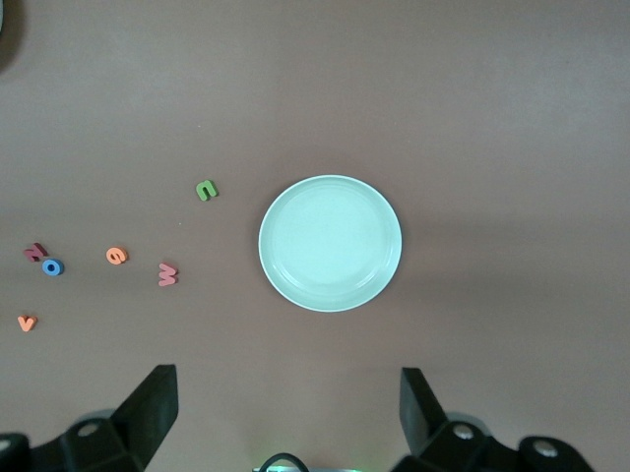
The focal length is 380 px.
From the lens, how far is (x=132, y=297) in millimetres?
577

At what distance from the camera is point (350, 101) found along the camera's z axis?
502 mm

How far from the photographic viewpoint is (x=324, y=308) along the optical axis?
1.849 feet

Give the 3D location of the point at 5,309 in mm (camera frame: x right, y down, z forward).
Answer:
(-482, 111, 583)

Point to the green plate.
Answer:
(331, 244)

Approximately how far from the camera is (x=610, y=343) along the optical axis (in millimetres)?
597

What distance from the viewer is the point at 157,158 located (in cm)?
52.2

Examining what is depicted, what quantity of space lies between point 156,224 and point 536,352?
61.8 cm

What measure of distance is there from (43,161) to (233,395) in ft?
1.48

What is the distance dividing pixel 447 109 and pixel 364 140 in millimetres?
116

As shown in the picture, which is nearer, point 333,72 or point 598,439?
point 333,72

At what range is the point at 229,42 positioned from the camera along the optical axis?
483 mm

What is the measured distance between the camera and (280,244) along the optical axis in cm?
54.6

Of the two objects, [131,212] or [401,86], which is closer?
[401,86]

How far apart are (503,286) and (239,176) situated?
0.42 m

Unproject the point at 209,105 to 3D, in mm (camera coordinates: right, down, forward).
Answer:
(-144, -175, 504)

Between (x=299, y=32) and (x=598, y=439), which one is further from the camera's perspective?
(x=598, y=439)

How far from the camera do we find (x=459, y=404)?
62.8 centimetres
